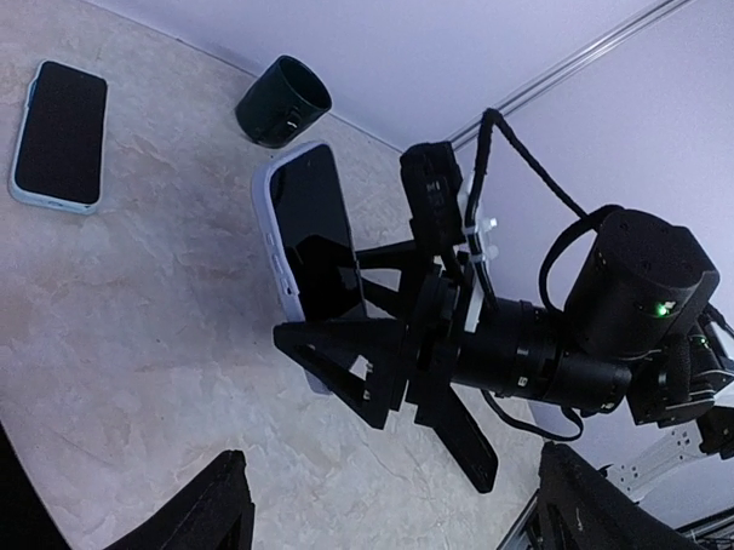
1. Along the gripper's forward direction, how far do the fingertips have left to the phone at (57, 161) (metres)?
Something like 0.185 m.
2. On which side, left or right, of the fingers is the phone at (57, 161)?
The answer is left.
3. Which vertical adjustment, up or down in the camera picture, aims the jaws straight at the phone at (57, 161)?
Up.
